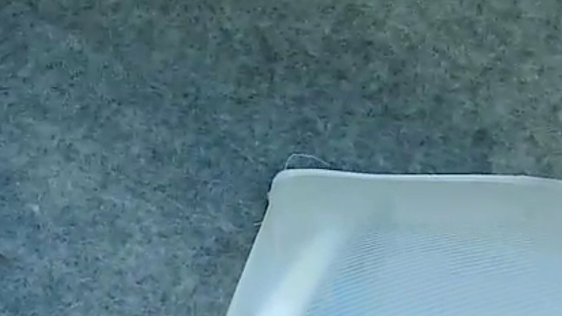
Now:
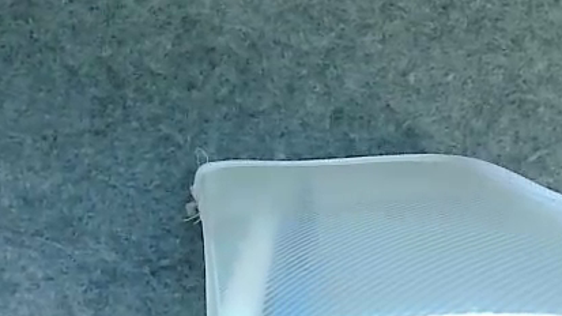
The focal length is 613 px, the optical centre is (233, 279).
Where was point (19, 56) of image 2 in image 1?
[177, 8]
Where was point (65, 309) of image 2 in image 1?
[172, 269]
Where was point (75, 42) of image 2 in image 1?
[235, 6]
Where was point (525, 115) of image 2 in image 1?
out of view
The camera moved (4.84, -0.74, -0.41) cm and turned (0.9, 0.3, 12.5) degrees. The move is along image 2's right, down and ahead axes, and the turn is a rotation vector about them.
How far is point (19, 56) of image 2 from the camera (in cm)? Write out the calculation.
In image 1: (177, 8)
Lens distortion: small
With the camera's turn undone = (177, 8) rotated by (-0.9, -0.3, -12.5) degrees = (118, 38)
Shift in x = 118 - 19 = 99 px
Pixels from centre = 118 - 233 = -115 px
Depth = (focal length × move right - pixels from centre × move ahead) / shift = (613 × 4.84 - (-115) × (-0.41)) / 99 = (2966.92 - 47.15) / 99 = 2919.77 / 99 = 29.5 cm
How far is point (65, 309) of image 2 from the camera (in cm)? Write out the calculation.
In image 1: (172, 269)
Lens distortion: small
With the camera's turn undone = (172, 269) rotated by (-0.9, -0.3, -12.5) degrees = (169, 292)
Shift in x = 169 - 65 = 104 px
Pixels from centre = 169 - 233 = -64 px
Depth = (focal length × move right - pixels from centre × move ahead) / shift = (613 × 4.84 - (-64) × (-0.41)) / 104 = (2966.92 - 26.24) / 104 = 2940.68 / 104 = 28.3 cm
